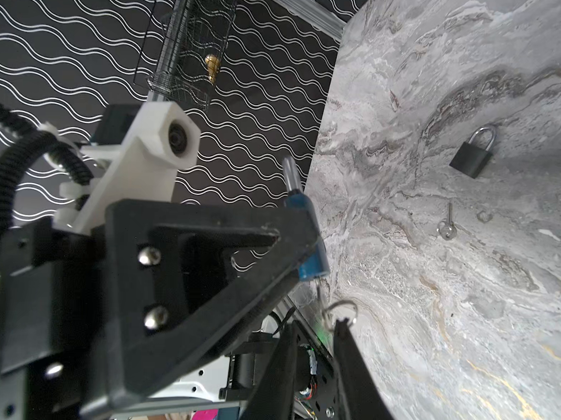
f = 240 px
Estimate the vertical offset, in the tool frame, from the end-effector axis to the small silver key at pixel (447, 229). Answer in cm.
down 6.1
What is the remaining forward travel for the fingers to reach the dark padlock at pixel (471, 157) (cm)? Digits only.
18.1
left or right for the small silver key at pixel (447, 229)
right
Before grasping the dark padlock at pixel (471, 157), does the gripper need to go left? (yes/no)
No.
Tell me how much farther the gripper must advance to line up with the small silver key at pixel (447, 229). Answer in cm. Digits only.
16.2
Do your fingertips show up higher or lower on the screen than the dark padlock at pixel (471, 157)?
Lower.
